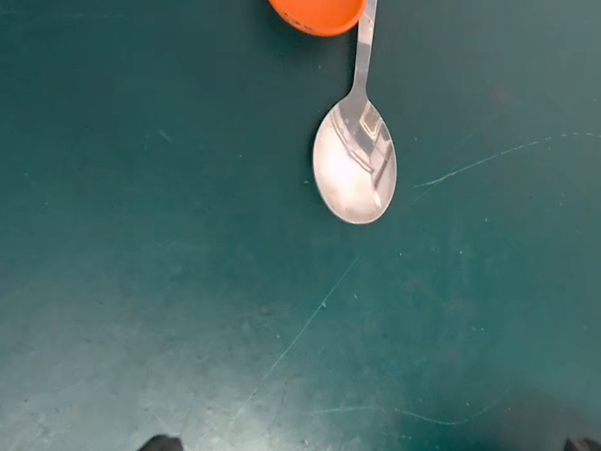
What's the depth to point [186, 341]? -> roughly 177 mm
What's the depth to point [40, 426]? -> roughly 170 mm
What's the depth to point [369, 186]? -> roughly 163 mm
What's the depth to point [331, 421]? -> roughly 190 mm
